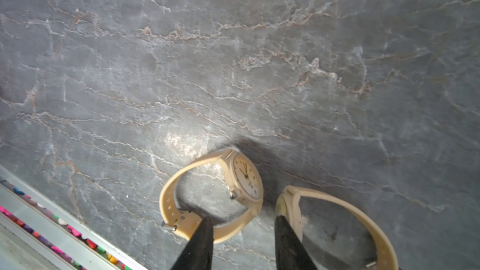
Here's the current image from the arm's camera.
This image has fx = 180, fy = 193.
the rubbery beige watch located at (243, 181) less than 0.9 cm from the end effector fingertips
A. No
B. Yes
A
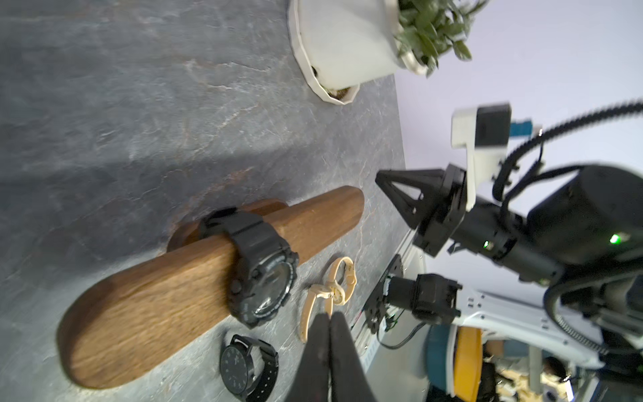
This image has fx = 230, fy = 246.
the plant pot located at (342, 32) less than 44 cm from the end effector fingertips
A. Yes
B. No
A
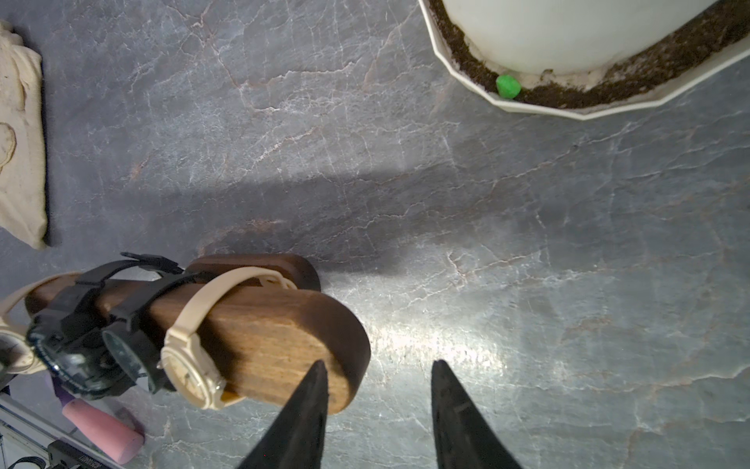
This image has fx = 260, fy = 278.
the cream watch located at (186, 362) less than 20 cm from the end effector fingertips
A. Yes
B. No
A
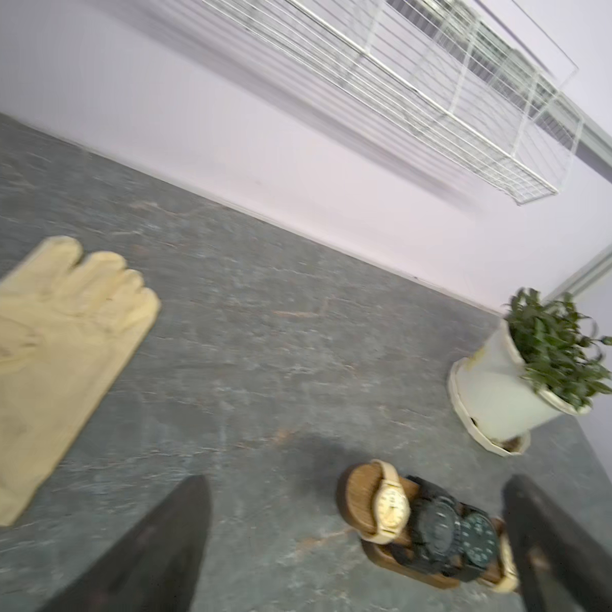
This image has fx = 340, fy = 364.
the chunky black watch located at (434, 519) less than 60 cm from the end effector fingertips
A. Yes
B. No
A
